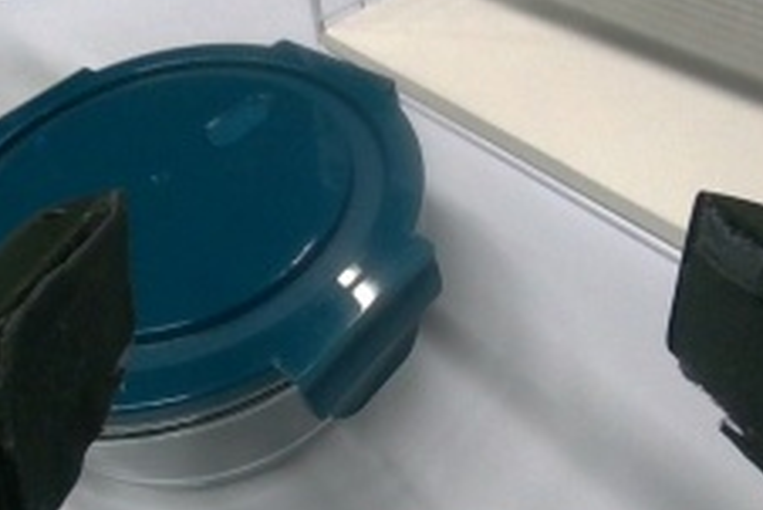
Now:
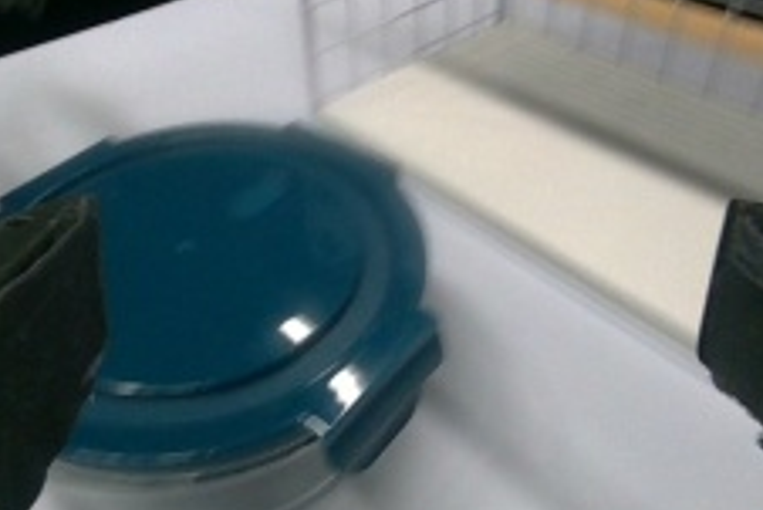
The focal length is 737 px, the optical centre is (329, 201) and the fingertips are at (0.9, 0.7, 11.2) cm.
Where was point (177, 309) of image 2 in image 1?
[149, 244]
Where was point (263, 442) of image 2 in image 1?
[237, 387]
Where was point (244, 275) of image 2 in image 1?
[223, 204]
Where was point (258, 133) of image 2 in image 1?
[241, 55]
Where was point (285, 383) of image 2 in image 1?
[263, 320]
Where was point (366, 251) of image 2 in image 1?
[356, 172]
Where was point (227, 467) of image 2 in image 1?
[201, 414]
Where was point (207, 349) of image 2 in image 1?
[180, 287]
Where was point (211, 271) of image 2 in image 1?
[187, 203]
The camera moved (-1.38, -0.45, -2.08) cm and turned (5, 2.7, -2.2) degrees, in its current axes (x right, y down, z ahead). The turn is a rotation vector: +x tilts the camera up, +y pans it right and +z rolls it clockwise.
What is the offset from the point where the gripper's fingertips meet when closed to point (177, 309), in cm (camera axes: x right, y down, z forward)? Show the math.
Match in image 1: (149, 244)
Lens distortion: small
Without the rotation = (149, 244) rotated by (-5, -2.7, 2.2) degrees = (107, 302)
Disparity in x = 107 - 177 = -70 px
Pixels from centre = 107 - 329 = -222 px
Depth = (focal length * move right - pixels from centre * move ahead) / disparity = (737 * (-1.38) - (-222) * (-2.08)) / (-70) = (-1017.06 - 461.76) / (-70) = -1478.82 / (-70) = 21.1 cm
Right of the camera = (x - centre x) * depth / focal length = (177 - 329) * 21.1 / 737 = -4.4 cm
Down from the camera = (y - centre y) * depth / focal length = (309 - 201) * 21.1 / 737 = 3.1 cm
Offset = (right, down, depth) - fingertips = (-4.4, 3.1, 21.1) - (0.9, 0.7, 11.2) = (-5.3, 2.4, 9.9) cm
Between the fingers? no
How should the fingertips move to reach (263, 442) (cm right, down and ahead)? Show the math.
Match in image 1: (237, 387)
Lens distortion: small
Without the rotation = (237, 387) rotated by (-5, -2.7, 2.2) degrees = (190, 454)
Disparity in x = 190 - 263 = -73 px
Pixels from centre = 190 - 329 = -139 px
Depth = (focal length * move right - pixels from centre * move ahead) / disparity = (737 * (-1.38) - (-139) * (-2.08)) / (-73) = (-1017.06 - 289.12) / (-73) = -1306.18 / (-73) = 17.9 cm
Right of the camera = (x - centre x) * depth / focal length = (263 - 329) * 17.9 / 737 = -1.6 cm
Down from the camera = (y - centre y) * depth / focal length = (442 - 201) * 17.9 / 737 = 5.9 cm
Offset = (right, down, depth) - fingertips = (-1.6, 5.9, 17.9) - (0.9, 0.7, 11.2) = (-2.5, 5.2, 6.7) cm
Between the fingers? no
